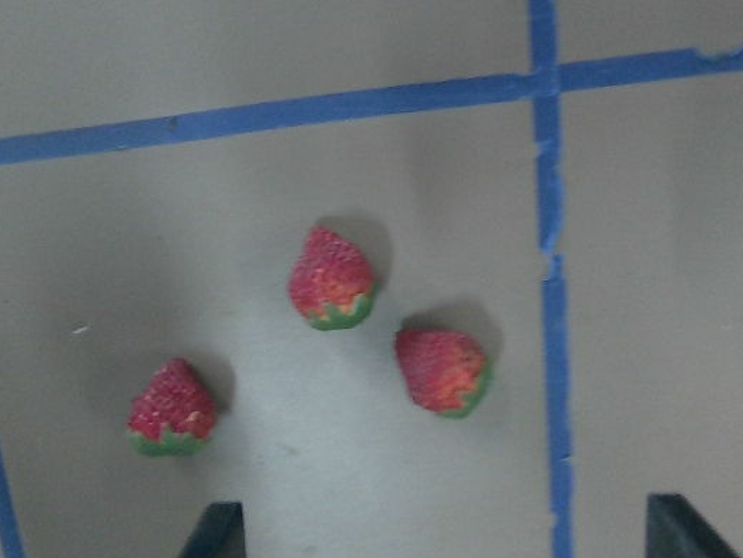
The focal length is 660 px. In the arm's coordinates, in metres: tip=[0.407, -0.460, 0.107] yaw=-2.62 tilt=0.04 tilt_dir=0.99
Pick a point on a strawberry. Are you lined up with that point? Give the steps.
Strawberry: at (171, 417)
Where the gripper would land: (434, 410)
Gap right in the image ≈ -0.098 m
Gap up in the image ≈ -0.004 m
Image right, in the arm's axes = (cos(yaw), sin(yaw)) = (cos(-2.62), sin(-2.62)) = (-0.867, -0.498)
Image up, in the arm's axes = (-sin(yaw), cos(yaw)) = (0.498, -0.867)
Move = gap right × image right + gap up × image up = -0.098 × (-0.867, -0.498) + (-0.004) × (0.498, -0.867) = (0.083, 0.052) m
Target = tip + move = (0.407, -0.460) + (0.083, 0.052) = (0.490, -0.408) m
Length of the move = √(0.083² + 0.052²) = 0.098 m
Lined up (within 0.02 m)? 0.098 ≥ 0.02, so no
